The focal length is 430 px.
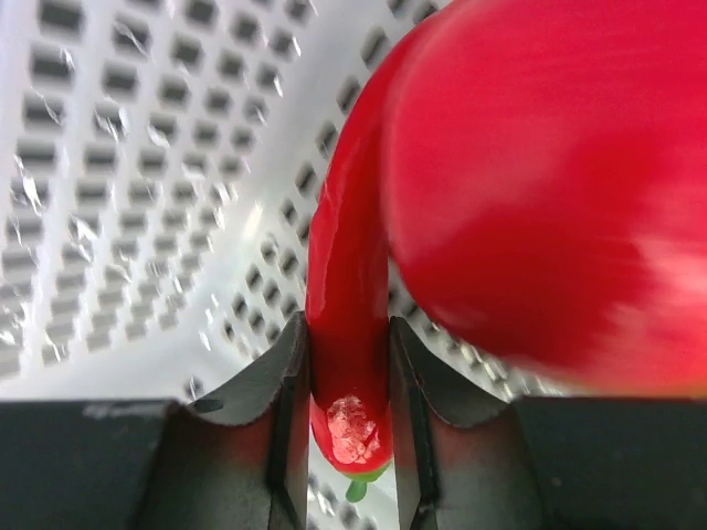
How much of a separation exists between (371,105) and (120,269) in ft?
0.318

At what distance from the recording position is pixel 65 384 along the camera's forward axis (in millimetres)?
149

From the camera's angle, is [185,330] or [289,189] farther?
[185,330]

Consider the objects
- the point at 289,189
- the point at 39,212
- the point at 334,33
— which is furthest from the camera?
the point at 289,189

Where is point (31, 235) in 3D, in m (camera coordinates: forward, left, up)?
(0.113, 0.086, 0.009)

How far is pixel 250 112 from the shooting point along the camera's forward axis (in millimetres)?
139

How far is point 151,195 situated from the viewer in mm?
133

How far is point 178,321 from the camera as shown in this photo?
178 millimetres

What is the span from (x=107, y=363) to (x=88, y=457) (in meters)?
0.149

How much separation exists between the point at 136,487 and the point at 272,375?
6.0 centimetres

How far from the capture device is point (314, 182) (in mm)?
151

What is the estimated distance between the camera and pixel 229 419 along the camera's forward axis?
0.065 m

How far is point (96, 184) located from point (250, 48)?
5.8 centimetres

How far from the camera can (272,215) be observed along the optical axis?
6.37 inches

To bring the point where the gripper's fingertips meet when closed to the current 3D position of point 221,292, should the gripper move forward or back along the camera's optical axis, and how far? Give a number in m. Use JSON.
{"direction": "forward", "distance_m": 0.031}

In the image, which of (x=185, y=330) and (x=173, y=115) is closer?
(x=173, y=115)

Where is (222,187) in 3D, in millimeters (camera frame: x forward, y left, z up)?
(151, 47, 29)

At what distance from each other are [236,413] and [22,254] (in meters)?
0.087

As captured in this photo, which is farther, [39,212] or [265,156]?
[265,156]

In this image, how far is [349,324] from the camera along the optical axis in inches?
4.87

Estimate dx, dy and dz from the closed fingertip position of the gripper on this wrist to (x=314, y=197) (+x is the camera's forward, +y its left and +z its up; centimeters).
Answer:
(0.3, 1.4, 4.5)

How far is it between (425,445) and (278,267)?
11.5cm

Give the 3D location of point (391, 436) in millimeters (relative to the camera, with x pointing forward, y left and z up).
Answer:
(128, -10, -49)

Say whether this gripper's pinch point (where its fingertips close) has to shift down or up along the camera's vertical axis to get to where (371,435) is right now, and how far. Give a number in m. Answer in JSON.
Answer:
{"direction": "down", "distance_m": 0.030}

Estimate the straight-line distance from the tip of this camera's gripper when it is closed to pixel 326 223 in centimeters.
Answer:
4.4

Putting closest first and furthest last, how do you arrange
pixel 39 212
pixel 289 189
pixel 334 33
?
pixel 39 212
pixel 334 33
pixel 289 189

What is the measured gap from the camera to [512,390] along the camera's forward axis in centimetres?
15.2
